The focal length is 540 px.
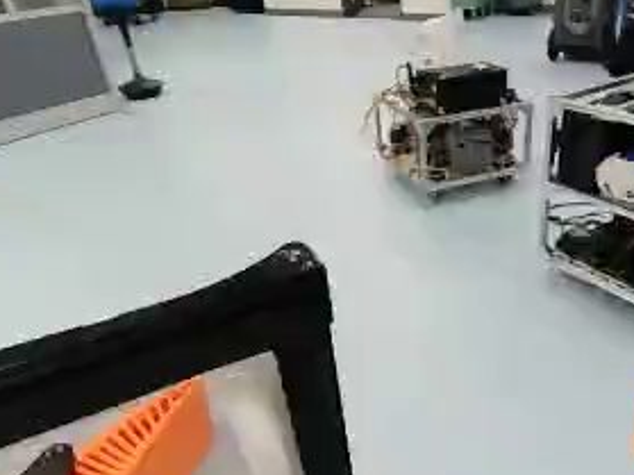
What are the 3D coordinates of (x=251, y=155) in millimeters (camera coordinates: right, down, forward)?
(-323, -420, 3013)

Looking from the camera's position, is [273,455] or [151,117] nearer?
[273,455]

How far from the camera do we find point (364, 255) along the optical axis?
75.88 inches

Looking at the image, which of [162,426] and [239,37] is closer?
[162,426]

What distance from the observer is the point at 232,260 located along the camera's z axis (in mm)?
2032

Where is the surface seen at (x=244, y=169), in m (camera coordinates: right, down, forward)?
(-0.337, -0.328, 2.838)

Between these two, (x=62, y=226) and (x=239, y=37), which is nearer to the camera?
(x=62, y=226)

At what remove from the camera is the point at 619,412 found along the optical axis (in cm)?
111.6

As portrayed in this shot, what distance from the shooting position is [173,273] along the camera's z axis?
199.8cm

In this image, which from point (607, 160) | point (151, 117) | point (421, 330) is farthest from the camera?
point (151, 117)

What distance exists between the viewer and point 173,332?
24.5 centimetres

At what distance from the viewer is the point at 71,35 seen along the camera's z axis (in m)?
3.825

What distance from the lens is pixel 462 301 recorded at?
1.593 metres

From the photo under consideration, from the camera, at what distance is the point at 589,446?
3.456 ft

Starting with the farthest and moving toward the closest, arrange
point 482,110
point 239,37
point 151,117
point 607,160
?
point 239,37 > point 151,117 > point 482,110 > point 607,160

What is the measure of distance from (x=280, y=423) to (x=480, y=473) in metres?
0.952

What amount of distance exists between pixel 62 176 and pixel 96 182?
0.830 feet

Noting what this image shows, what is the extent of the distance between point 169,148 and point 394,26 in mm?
4487

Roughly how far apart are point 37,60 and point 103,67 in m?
0.408

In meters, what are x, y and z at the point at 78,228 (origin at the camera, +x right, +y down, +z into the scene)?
(-0.937, -0.027, 2.448)

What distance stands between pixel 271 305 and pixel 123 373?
2.56 inches

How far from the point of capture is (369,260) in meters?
1.895

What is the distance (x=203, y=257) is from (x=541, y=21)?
5912mm
